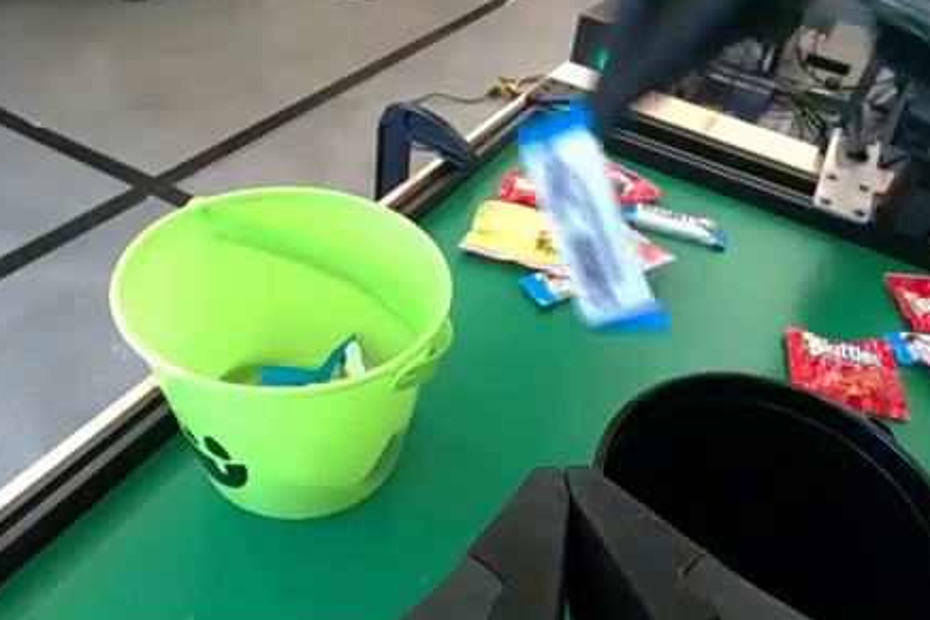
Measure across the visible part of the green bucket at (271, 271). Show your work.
True size ≈ 13.9 cm
Edge pixels: (176, 411), (438, 251)
Apparent size = √((438 - 176)² + (411 - 251)²) = 307 px
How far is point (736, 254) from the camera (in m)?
0.583
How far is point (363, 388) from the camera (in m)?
0.278
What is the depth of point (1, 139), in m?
2.067
